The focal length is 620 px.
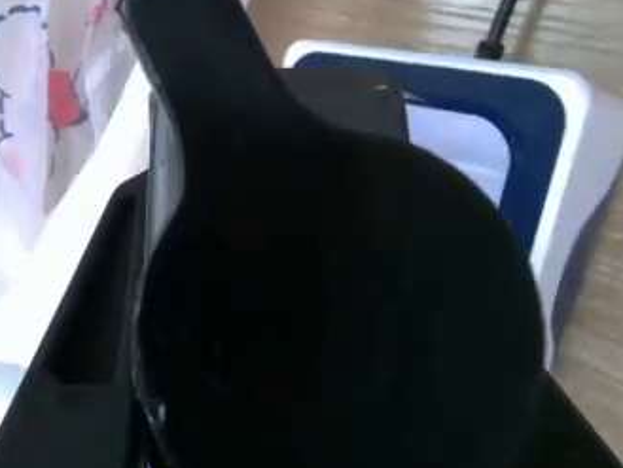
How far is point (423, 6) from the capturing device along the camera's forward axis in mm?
234

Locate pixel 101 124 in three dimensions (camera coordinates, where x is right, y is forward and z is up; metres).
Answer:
(-0.112, 0.319, 0.059)

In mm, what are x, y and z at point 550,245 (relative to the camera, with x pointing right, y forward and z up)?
(58, 166, -3)

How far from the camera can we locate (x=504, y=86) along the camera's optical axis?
0.17 meters

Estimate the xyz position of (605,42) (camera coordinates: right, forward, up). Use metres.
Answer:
(0.087, 0.205, 0.058)

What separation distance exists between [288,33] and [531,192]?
140 millimetres

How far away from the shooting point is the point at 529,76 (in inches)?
6.44

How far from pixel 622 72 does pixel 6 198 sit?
296mm

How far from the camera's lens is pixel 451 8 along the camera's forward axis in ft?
0.75

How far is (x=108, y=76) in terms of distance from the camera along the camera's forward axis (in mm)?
322

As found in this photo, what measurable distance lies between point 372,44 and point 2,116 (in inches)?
8.44

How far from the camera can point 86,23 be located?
0.33 m

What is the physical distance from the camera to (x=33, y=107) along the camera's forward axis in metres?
0.34

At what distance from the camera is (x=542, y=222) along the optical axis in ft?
0.54

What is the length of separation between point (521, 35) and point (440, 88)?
5.8 centimetres

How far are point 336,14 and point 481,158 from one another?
0.11 meters

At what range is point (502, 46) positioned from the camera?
0.720 ft
